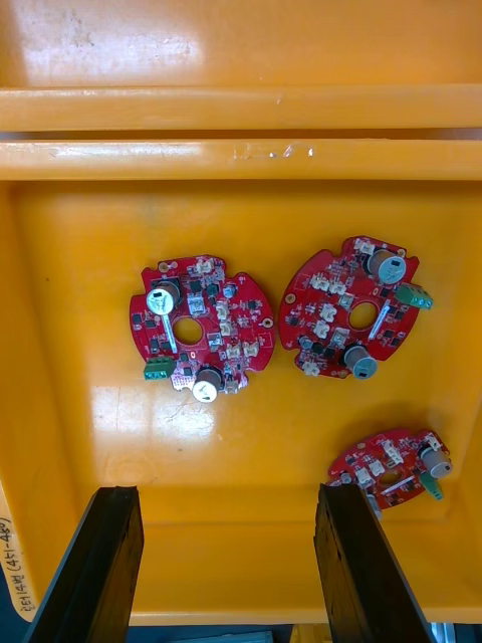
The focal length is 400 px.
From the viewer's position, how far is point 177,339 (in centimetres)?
25.4

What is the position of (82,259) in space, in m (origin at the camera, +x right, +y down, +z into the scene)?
(-0.090, -0.031, 0.237)

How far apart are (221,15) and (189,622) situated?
37.2 centimetres

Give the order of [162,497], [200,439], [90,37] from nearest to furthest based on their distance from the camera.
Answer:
[90,37], [200,439], [162,497]

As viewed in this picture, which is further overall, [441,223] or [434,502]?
[434,502]

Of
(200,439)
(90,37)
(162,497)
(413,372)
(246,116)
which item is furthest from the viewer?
(162,497)

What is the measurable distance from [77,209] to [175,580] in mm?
269

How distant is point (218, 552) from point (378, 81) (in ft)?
1.102

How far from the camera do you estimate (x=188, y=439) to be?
0.289 meters

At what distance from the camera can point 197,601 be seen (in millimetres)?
277

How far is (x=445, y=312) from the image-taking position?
0.252 meters

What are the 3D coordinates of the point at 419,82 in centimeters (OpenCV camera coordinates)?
(9.8, -11.9, 20.3)

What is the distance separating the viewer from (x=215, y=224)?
229 mm

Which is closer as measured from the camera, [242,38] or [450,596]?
[242,38]

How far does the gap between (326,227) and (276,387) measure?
0.368ft

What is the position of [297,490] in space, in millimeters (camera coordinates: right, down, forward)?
(52, 141, 309)

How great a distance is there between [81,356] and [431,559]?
11.79 inches

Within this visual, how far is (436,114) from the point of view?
0.150 metres

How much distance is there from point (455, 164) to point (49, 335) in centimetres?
24.3

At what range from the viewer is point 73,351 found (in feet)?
0.858

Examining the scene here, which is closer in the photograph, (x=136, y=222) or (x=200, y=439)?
(x=136, y=222)

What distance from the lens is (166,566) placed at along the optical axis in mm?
298

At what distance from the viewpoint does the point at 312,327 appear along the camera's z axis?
24.0 cm
